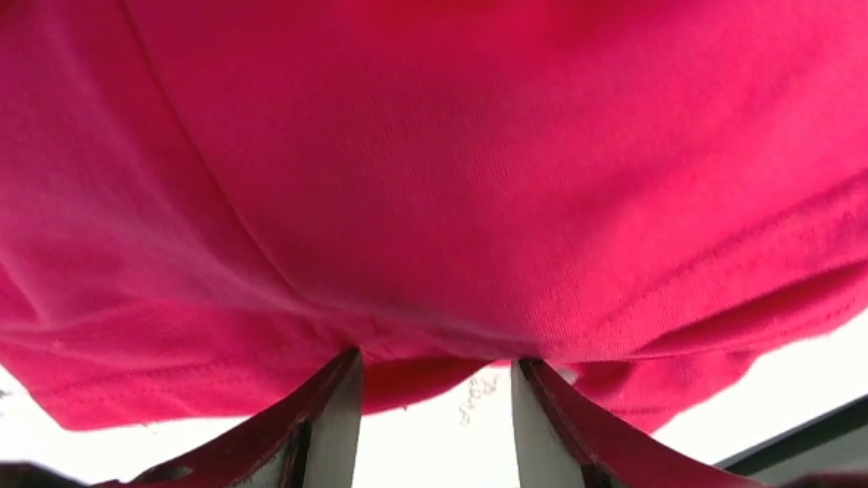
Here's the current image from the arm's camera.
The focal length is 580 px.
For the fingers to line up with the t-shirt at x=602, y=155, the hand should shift 28 mm to the right.
